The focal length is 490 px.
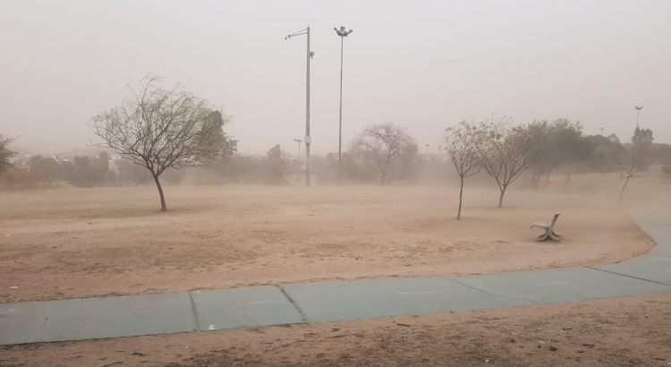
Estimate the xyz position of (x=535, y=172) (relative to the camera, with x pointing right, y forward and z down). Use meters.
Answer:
(18.57, 45.53, -1.04)

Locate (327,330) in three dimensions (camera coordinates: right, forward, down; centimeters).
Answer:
(-10, 567, 170)

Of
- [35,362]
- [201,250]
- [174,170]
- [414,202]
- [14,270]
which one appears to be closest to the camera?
[35,362]

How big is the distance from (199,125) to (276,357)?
939 inches

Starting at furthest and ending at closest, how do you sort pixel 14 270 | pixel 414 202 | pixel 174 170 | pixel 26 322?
pixel 174 170, pixel 414 202, pixel 14 270, pixel 26 322

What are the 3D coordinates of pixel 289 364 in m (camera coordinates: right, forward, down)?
(-0.44, 4.63, 1.71)

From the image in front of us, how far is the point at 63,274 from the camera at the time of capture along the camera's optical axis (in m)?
8.60

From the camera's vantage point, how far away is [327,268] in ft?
31.9

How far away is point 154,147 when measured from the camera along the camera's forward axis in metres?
23.4

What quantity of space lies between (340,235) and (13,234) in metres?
9.07

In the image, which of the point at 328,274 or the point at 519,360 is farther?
the point at 328,274

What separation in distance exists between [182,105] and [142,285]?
61.4ft

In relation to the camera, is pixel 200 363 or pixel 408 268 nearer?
pixel 200 363

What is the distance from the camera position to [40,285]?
307 inches

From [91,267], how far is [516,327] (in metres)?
7.56

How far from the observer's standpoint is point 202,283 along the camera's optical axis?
818 centimetres

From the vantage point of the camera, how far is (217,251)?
1116cm

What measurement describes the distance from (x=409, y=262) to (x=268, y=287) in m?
3.85

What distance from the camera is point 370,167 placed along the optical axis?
6103 cm

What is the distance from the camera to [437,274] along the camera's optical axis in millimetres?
9000

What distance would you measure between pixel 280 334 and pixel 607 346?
3.48 m

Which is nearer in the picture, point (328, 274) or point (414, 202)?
point (328, 274)

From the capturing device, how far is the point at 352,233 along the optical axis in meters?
14.9
